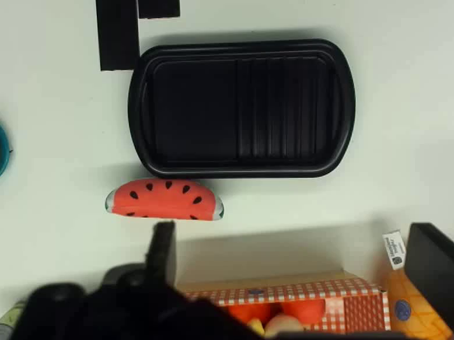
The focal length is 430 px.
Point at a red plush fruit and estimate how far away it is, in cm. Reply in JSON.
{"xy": [307, 310], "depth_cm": 50.3}
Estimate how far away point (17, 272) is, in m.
0.592
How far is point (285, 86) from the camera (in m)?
0.504
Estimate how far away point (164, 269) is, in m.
0.126
